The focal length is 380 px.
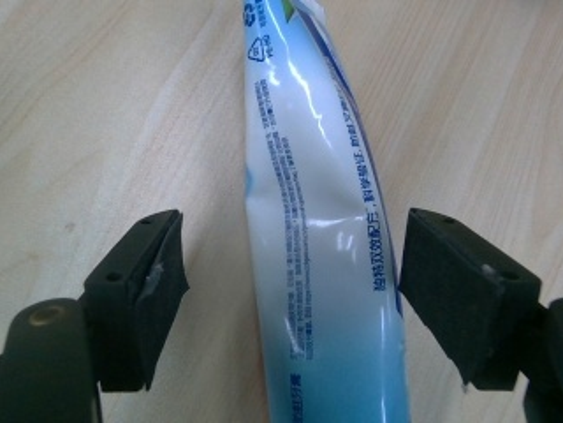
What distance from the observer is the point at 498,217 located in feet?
0.531

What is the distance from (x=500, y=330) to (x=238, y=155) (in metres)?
0.100

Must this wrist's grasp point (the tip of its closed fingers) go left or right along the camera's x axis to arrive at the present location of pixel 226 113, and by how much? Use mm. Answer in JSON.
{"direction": "left", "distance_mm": 23}

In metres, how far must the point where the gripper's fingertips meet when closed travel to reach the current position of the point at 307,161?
0.023

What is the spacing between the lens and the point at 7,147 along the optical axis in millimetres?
125

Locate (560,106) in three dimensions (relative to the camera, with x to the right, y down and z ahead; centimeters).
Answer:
(12.3, -4.6, 17.6)

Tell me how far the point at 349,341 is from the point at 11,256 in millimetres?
112

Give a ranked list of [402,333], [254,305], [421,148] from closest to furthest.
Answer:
[402,333] < [254,305] < [421,148]

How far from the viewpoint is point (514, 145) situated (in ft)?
0.551

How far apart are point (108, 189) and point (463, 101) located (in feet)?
0.483

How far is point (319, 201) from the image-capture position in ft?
0.364

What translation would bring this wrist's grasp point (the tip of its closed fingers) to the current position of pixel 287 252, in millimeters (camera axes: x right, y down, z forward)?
(-1, 5, 1)

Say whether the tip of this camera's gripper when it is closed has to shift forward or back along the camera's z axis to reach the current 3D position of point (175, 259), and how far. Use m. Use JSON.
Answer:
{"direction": "back", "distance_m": 0.021}

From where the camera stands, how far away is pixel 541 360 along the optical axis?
6.9 cm

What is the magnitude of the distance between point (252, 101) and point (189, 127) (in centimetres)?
3.4

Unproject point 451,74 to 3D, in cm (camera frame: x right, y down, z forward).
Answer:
(7.2, -5.8, 16.6)

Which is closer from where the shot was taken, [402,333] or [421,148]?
[402,333]

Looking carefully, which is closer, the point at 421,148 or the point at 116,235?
the point at 116,235

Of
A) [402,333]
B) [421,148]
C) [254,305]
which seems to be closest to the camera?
[402,333]

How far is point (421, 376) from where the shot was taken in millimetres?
144

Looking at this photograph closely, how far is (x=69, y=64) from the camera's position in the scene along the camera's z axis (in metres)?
0.133

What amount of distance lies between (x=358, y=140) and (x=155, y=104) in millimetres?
76

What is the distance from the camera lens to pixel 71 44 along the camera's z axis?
0.134 m

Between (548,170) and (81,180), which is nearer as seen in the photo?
(81,180)

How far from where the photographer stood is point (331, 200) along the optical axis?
11.0 centimetres

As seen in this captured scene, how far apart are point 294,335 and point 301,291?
0.042 feet

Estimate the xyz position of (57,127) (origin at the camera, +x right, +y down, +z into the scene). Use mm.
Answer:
(-79, -30, 130)
